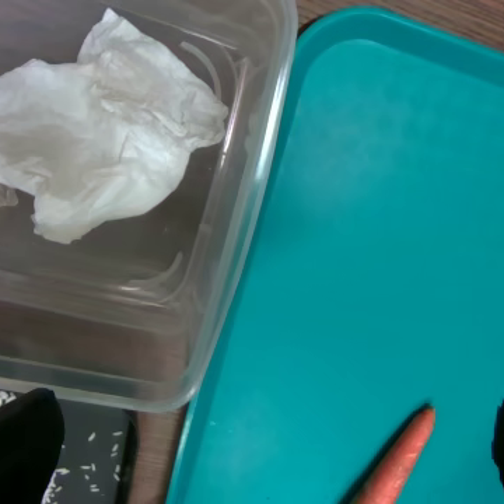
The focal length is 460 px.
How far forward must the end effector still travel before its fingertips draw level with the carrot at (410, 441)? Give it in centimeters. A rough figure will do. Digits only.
16
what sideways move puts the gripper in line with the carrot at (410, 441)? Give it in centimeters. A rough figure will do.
right 9
